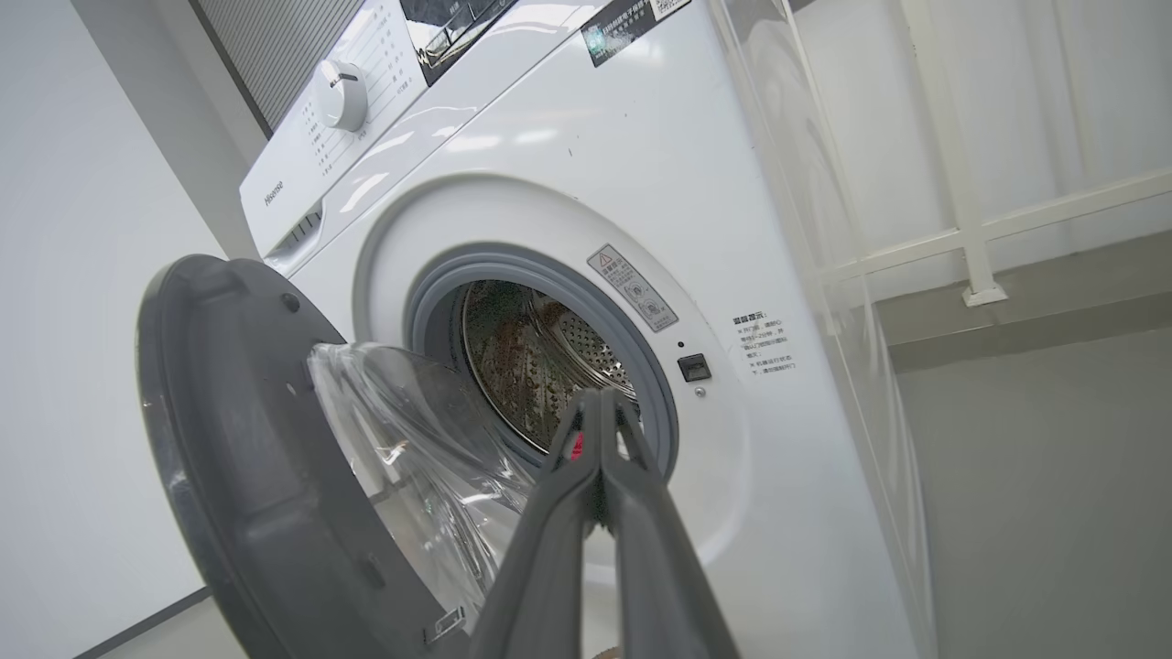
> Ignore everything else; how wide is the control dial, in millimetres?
43
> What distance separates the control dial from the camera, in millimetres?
361
